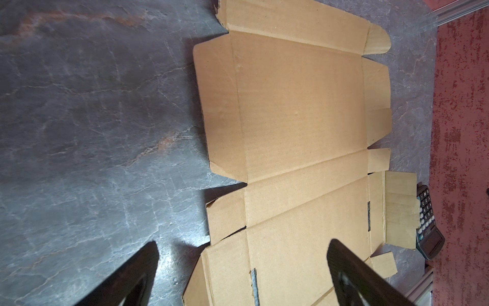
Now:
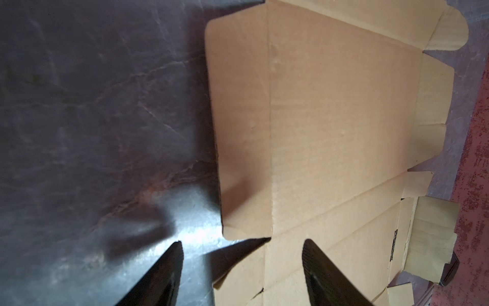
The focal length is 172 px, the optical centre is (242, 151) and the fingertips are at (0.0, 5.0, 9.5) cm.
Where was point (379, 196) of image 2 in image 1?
[342, 167]
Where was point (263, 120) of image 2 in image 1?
[233, 101]
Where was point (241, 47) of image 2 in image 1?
[215, 58]
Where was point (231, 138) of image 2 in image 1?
[212, 108]
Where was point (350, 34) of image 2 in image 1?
[291, 47]
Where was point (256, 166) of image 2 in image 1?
[230, 129]
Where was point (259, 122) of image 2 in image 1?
[230, 101]
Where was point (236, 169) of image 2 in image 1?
[216, 128]
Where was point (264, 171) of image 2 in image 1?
[236, 134]
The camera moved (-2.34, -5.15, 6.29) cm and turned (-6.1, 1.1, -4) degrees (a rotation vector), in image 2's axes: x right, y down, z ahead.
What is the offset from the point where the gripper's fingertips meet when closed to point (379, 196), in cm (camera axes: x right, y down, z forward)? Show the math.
Match in image 1: (342, 167)
Lens distortion: small
With the camera's turn undone = (342, 167) rotated by (6.1, -1.1, 4) degrees = (336, 155)
Disparity in x = 336 - 379 = -43 px
Pixels from centre = 336 - 242 = 94 px
Depth = (focal length × move right - pixels from centre × move ahead) / disparity = (172 × (-2.34) - 94 × 6.29) / (-43) = (-402.48 - 591.26) / (-43) = -993.74 / (-43) = 23.1 cm
Right of the camera ≈ 18.5 cm
Down from the camera ≈ 5.6 cm
From the fingertips = (right, down, depth) - fingertips = (18.5, 5.6, 23.1) - (0.0, 5.0, 9.5) = (18.5, 0.6, 13.6) cm
Between the fingers? no
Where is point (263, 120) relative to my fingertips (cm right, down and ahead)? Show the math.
Match in image 1: (233, 101)
Lens distortion: small
With the camera's turn undone = (233, 101) rotated by (6.1, -1.1, 4) degrees = (234, 80)
Disparity in y = 80 - 120 = -40 px
Pixels from centre = 80 - 151 = -71 px
Depth = (focal length × move down - pixels from centre × move ahead) / disparity = (172 × (-5.15) - (-71) × 6.29) / (-40) = (-885.8 - (-446.59)) / (-40) = -439.21 / (-40) = 11.0 cm
Right of the camera = (x - centre x) × depth / focal length = (263 - 242) × 11.0 / 172 = 1.3 cm
Down from the camera = (y - centre y) × depth / focal length = (120 - 151) × 11.0 / 172 = -2.0 cm
From the fingertips = (right, down, depth) - fingertips = (1.3, -2.0, 11.0) - (0.0, 5.0, 9.5) = (1.3, -7.0, 1.5) cm
Between the fingers? no
